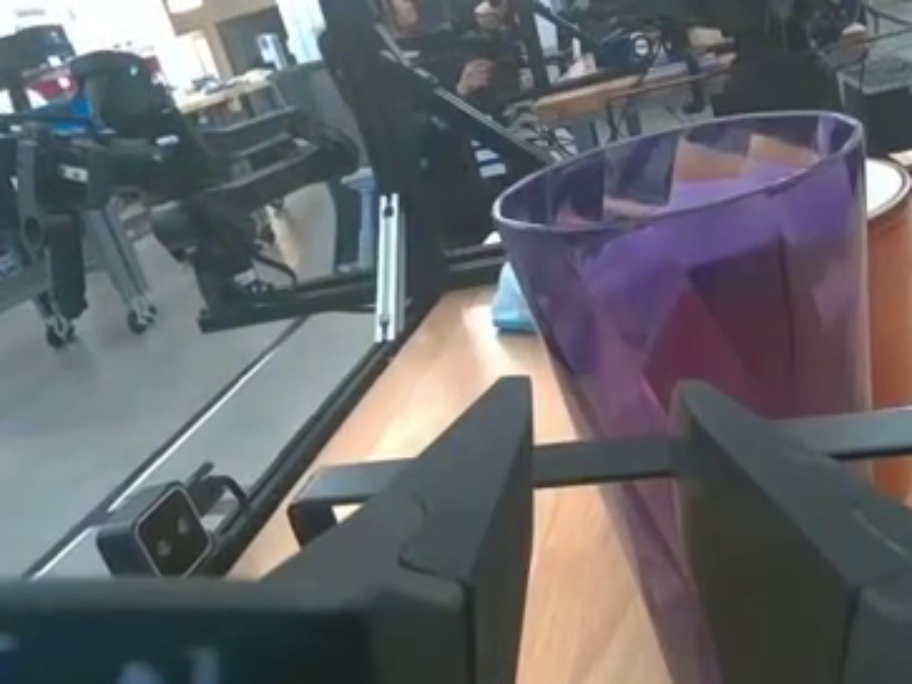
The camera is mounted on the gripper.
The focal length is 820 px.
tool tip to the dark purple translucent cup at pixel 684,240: 86 millimetres
